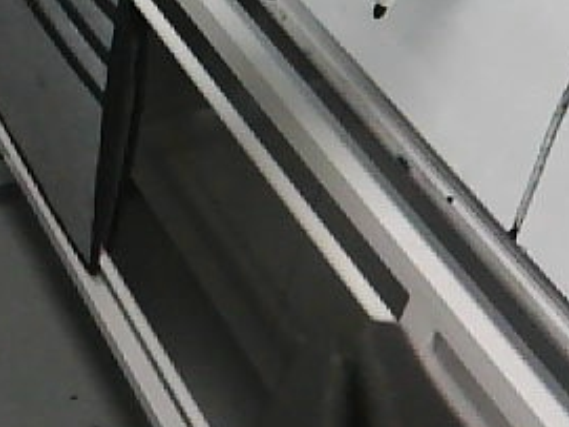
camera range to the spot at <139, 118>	722 mm
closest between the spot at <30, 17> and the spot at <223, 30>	the spot at <223, 30>
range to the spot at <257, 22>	547 mm
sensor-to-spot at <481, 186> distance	414 mm
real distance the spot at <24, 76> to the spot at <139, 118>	179 mm
